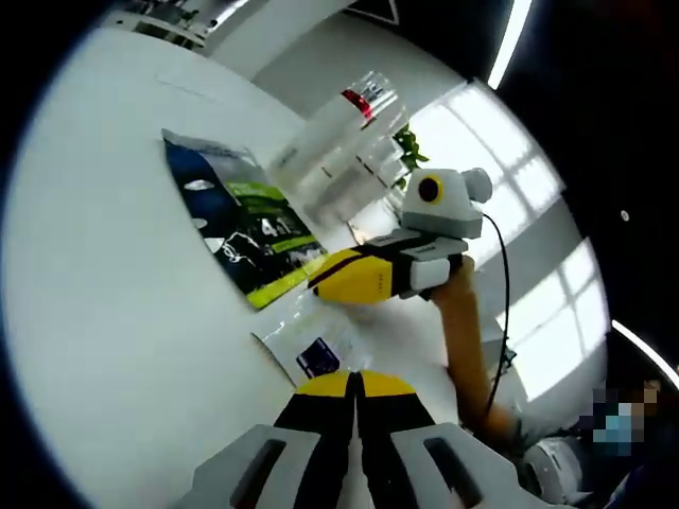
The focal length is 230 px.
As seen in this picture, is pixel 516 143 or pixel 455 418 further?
pixel 516 143

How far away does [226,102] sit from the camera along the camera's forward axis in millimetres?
262

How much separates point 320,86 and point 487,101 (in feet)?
6.525

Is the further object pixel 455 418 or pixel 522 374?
pixel 522 374

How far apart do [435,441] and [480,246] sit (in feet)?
8.054

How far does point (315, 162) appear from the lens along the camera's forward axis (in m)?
0.227

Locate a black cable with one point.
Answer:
(507,297)

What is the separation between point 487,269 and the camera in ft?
6.863

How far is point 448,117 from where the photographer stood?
189.3 cm

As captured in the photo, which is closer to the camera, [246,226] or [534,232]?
[246,226]

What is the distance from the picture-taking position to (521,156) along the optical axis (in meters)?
1.742

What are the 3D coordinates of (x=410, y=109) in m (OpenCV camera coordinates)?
(0.658, -1.748, 1.977)

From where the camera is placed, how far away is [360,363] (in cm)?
14.9

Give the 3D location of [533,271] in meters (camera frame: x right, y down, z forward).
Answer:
(2.046, 0.047, 1.910)

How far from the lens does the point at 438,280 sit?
0.546 ft

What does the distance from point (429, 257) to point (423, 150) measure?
2.380 m

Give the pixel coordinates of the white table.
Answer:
[117,318]

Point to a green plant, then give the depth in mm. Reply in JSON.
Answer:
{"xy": [408, 159], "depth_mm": 886}

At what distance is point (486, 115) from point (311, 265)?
2.810m

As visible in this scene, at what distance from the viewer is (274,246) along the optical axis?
0.499 feet

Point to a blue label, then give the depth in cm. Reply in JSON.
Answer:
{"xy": [316, 353], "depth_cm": 12.3}
